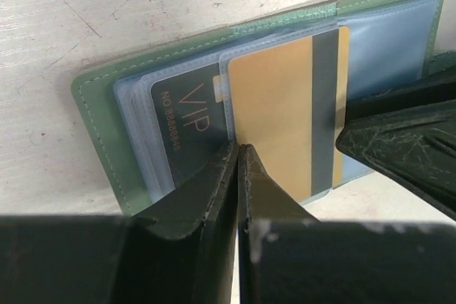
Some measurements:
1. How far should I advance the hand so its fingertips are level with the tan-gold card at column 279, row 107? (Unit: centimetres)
1.6 centimetres
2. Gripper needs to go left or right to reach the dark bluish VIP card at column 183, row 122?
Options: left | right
left
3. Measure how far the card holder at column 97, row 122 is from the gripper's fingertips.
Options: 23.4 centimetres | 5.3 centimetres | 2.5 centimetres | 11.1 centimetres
5.3 centimetres
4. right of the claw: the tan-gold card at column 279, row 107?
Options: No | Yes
Yes
